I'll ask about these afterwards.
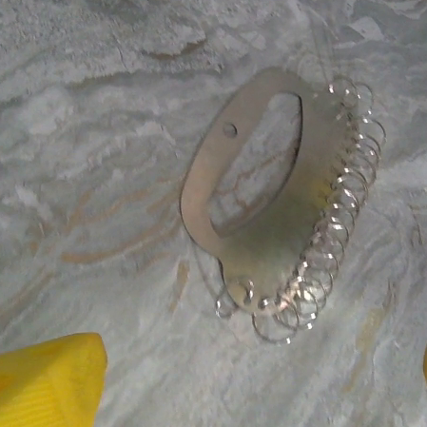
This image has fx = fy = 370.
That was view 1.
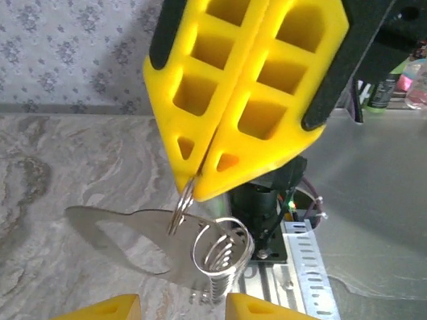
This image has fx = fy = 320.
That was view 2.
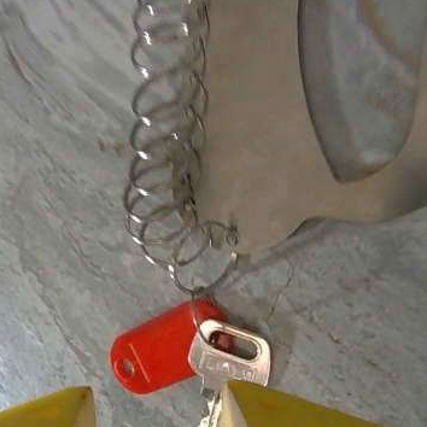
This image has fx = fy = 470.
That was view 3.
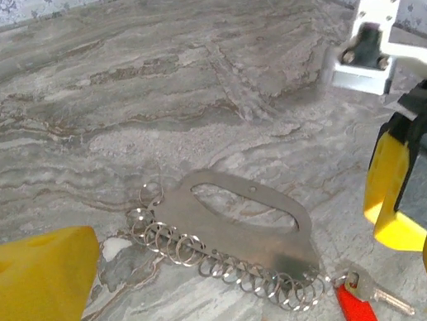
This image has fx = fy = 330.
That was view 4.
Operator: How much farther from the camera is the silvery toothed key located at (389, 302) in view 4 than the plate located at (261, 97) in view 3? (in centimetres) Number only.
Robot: 10.5
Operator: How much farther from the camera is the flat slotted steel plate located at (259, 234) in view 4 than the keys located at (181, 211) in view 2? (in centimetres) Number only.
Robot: 18.0
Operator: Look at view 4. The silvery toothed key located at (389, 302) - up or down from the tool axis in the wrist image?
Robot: down
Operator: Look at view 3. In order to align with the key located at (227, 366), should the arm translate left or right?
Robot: right
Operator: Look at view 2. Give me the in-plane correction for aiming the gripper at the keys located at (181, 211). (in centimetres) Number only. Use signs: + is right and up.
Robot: +0.0, +2.7
